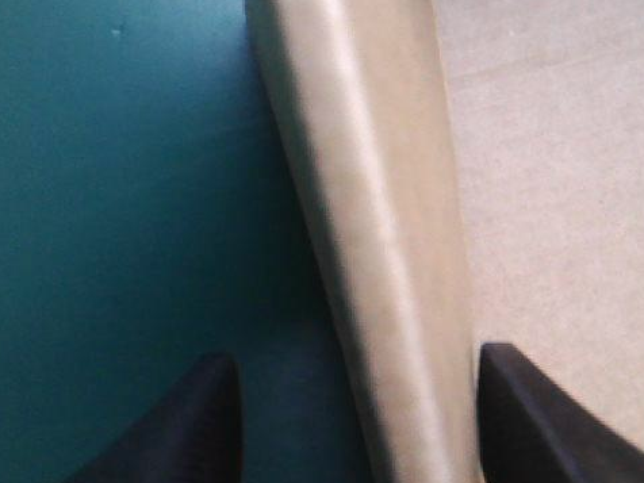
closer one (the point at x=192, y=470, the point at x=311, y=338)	point at x=192, y=470
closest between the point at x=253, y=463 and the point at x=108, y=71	point at x=108, y=71
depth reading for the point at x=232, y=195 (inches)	6
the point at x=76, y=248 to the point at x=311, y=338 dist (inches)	2
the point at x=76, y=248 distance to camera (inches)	6
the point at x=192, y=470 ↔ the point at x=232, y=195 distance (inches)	3
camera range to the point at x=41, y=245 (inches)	6
